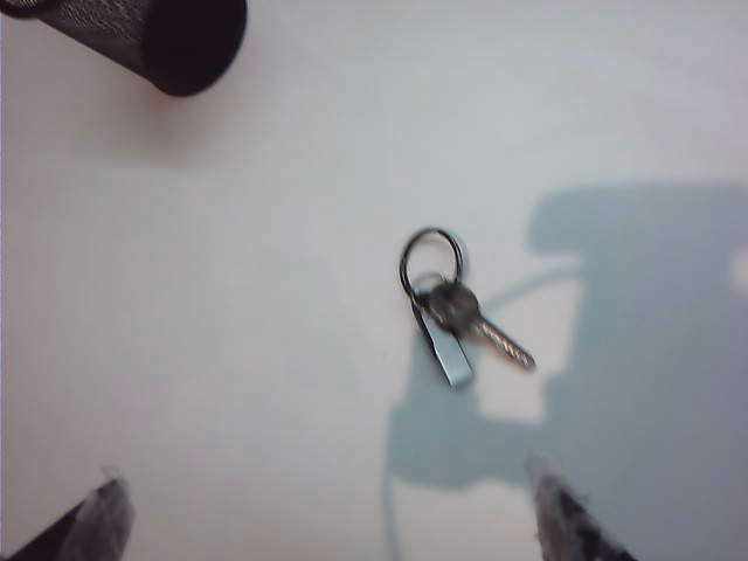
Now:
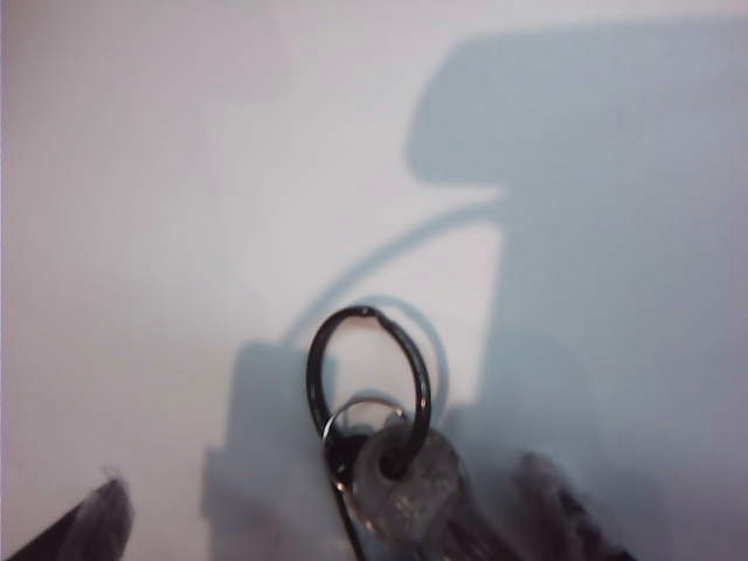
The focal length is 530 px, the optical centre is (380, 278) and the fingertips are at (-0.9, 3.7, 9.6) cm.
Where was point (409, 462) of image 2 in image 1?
[452, 294]
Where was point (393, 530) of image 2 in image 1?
[448, 320]
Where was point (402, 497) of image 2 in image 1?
[451, 307]
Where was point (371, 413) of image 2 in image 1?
[430, 283]
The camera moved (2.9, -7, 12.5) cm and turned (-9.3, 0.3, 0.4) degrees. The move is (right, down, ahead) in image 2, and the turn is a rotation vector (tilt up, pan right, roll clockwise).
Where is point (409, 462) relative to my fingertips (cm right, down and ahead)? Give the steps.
Match in image 1: (452, 294)
Lens distortion: small
With the camera's turn undone = (452, 294) rotated by (9.3, -0.3, -0.4) degrees = (450, 207)
Parallax in y = 207 - 462 = -255 px
Pixels from centre = 207 - 278 = -71 px
Depth = (focal length * move down - pixels from centre * move ahead) / parallax = (530 * (-7) - (-71) * 12.5) / (-255) = (-3710 - (-887.5)) / (-255) = -2822.5 / (-255) = 11.1 cm
Right of the camera = (x - centre x) * depth / focal length = (409 - 380) * 11.1 / 530 = 0.6 cm
Down from the camera = (y - centre y) * depth / focal length = (462 - 278) * 11.1 / 530 = 3.9 cm
From the fingertips = (right, down, depth) - fingertips = (0.6, 3.9, 11.1) - (-0.9, 3.7, 9.6) = (1.5, 0.2, 1.5) cm
Would the fingertips close on that exact spot? maybe
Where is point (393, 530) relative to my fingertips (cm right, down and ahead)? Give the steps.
Match in image 1: (448, 320)
Lens distortion: small
With the camera's turn undone = (448, 320) rotated by (9.3, -0.3, -0.4) degrees = (445, 233)
Parallax in y = 233 - 530 = -297 px
Pixels from centre = 233 - 278 = -45 px
Depth = (focal length * move down - pixels from centre * move ahead) / parallax = (530 * (-7) - (-45) * 12.5) / (-297) = (-3710 - (-562.5)) / (-297) = -3147.5 / (-297) = 10.6 cm
Right of the camera = (x - centre x) * depth / focal length = (393 - 380) * 10.6 / 530 = 0.3 cm
Down from the camera = (y - centre y) * depth / focal length = (530 - 278) * 10.6 / 530 = 5.0 cm
From the fingertips = (right, down, depth) - fingertips = (0.3, 5.0, 10.6) - (-0.9, 3.7, 9.6) = (1.2, 1.3, 1.0) cm
Would the fingertips close on that exact spot? maybe
